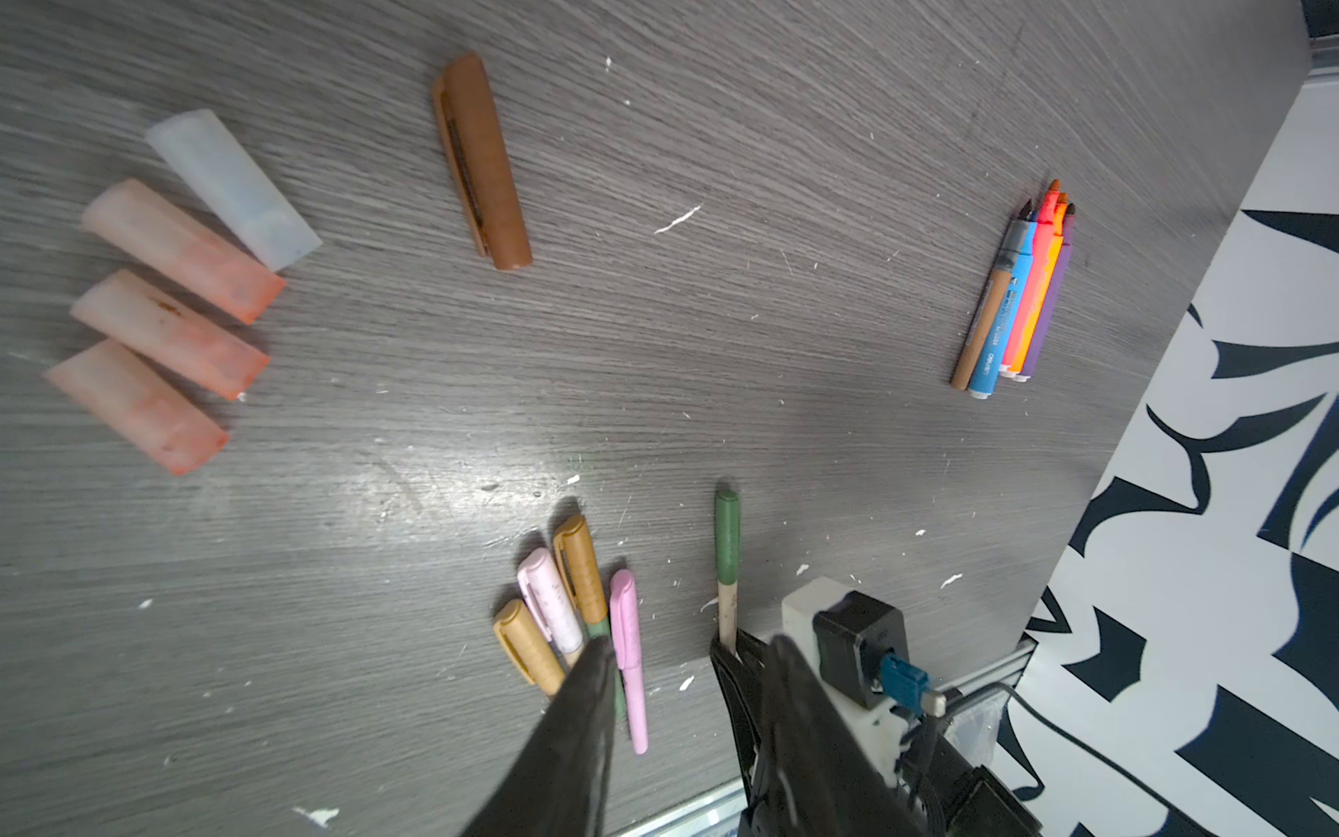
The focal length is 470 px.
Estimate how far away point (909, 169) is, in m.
0.252
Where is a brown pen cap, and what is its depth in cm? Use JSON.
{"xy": [462, 97], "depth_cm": 13.8}
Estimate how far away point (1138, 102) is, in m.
0.342
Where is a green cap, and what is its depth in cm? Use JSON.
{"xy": [727, 501], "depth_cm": 25.9}
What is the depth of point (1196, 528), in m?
0.557
